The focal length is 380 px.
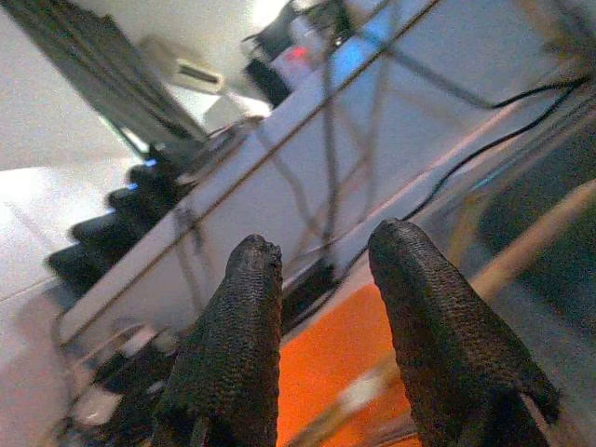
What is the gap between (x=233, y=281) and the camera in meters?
0.077

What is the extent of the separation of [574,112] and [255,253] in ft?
1.500

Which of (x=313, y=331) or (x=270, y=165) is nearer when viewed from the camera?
(x=313, y=331)

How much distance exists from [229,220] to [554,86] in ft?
1.475

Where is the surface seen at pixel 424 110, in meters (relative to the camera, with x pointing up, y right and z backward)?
(0.149, 0.157, -0.480)

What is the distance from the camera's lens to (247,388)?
0.061 m

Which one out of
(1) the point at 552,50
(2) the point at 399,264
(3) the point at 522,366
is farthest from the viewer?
(1) the point at 552,50

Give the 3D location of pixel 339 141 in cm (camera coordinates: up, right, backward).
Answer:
(11.3, 5.0, -50.0)

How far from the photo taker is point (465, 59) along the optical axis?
457mm

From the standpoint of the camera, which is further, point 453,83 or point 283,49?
point 283,49

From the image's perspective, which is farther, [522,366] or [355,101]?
[355,101]

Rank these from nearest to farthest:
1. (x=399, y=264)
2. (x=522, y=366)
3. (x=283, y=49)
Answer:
(x=522, y=366)
(x=399, y=264)
(x=283, y=49)

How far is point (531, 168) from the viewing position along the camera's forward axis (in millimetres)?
396

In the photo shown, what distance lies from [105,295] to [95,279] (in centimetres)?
8.0

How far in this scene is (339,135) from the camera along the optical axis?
1.634ft

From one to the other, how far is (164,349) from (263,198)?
27.6cm

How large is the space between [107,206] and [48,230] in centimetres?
27.0

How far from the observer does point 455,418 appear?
0.060m

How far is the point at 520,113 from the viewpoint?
457 millimetres

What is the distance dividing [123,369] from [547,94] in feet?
2.221

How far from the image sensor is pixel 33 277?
0.723 meters

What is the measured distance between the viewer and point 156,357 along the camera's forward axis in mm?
560

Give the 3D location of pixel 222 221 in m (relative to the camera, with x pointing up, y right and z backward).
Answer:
(0.007, -0.120, -0.564)
